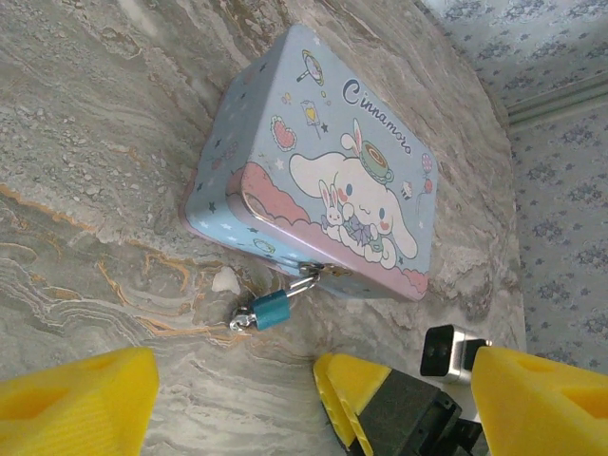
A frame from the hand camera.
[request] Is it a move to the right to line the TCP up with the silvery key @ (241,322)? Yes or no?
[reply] No.
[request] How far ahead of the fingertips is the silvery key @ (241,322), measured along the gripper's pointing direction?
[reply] Approx. 0.128 m.
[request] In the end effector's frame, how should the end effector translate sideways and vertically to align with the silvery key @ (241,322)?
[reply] Left: 0.047 m and down: 0.092 m.
